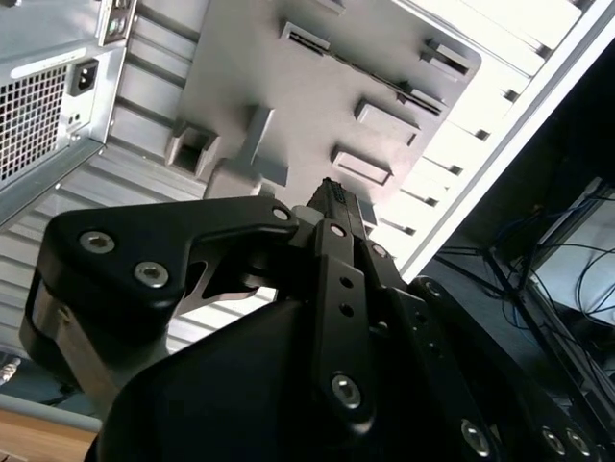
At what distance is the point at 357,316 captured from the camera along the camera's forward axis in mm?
87

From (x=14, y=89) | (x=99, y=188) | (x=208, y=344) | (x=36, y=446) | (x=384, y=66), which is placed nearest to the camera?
(x=208, y=344)

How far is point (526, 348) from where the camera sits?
1.66 meters

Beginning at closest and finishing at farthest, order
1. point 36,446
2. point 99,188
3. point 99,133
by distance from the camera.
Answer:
point 99,133
point 99,188
point 36,446

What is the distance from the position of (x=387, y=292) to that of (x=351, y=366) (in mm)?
37

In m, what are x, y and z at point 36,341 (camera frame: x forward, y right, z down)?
(0.086, -0.062, 0.026)

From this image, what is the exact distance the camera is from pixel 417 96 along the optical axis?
0.996ft

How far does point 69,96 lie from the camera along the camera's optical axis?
282mm

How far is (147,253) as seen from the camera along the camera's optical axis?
8.0 centimetres

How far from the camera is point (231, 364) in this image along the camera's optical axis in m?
0.07

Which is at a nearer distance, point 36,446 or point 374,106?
point 374,106

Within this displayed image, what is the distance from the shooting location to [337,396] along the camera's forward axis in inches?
2.54

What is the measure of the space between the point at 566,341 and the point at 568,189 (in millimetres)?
455

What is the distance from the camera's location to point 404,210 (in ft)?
1.30

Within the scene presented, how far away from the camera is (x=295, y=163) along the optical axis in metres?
0.36

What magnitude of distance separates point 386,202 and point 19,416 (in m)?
0.87

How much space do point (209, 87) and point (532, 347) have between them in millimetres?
1835

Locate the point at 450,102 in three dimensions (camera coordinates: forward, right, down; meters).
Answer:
(0.329, 0.125, -0.109)

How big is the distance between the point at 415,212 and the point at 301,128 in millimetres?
149

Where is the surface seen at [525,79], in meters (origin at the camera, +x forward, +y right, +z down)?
(0.324, 0.188, -0.128)

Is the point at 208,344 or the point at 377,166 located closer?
the point at 208,344

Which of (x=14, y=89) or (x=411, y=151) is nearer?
(x=14, y=89)

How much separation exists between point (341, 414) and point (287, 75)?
0.30 m
